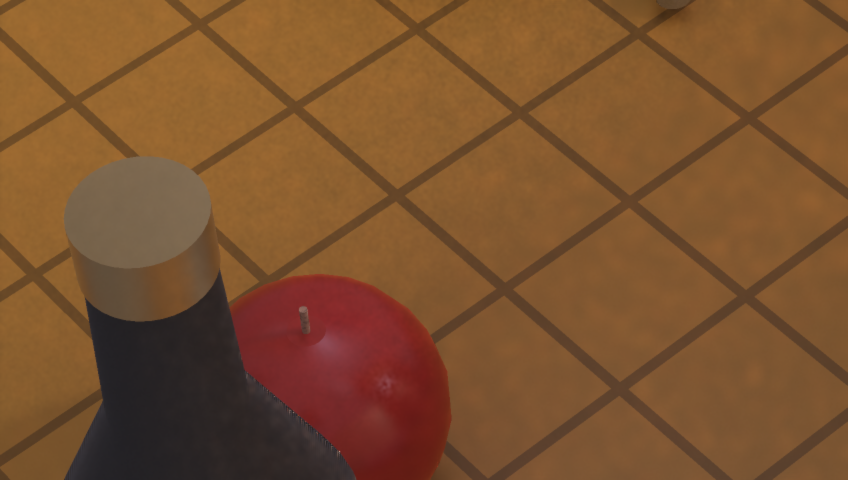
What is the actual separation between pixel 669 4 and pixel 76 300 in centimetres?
23.9

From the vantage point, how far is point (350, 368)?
0.83 meters

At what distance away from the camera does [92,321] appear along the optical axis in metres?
0.58

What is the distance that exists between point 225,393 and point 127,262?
52mm

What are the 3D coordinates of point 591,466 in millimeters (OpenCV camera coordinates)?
(53, 72, 887)

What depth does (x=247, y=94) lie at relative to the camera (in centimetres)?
100.1

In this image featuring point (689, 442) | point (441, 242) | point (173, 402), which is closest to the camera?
point (173, 402)

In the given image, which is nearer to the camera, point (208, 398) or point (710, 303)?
point (208, 398)

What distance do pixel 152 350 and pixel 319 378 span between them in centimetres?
24.7

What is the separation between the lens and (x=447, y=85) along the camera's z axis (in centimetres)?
99.8

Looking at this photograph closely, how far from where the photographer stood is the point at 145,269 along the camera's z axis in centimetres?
55.8

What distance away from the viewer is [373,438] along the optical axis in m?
0.82

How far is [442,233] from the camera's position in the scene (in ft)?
3.13

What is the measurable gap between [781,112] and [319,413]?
243 mm

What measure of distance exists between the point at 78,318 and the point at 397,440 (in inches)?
6.18

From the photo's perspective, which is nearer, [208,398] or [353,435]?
[208,398]

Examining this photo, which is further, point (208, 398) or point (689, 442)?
point (689, 442)

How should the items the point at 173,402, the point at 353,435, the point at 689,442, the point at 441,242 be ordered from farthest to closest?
the point at 441,242, the point at 689,442, the point at 353,435, the point at 173,402

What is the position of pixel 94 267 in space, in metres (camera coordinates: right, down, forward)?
(-0.066, 0.006, 0.561)

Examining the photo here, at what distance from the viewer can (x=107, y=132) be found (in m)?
0.99

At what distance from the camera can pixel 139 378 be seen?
1.921ft

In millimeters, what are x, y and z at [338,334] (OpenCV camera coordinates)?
(-25, 28, 832)

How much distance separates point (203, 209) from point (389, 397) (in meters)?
0.27
